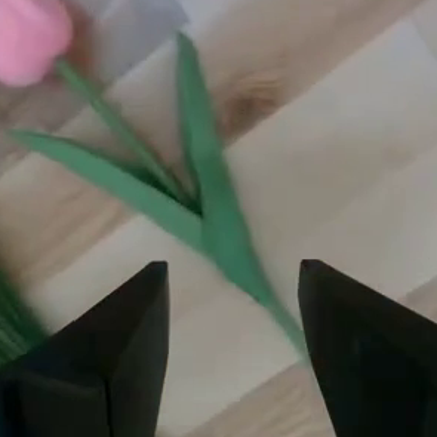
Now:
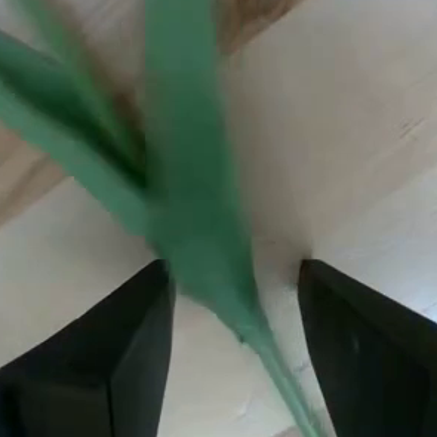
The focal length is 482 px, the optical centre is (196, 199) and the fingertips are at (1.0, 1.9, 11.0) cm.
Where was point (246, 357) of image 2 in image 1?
[260, 311]
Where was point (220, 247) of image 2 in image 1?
[238, 241]
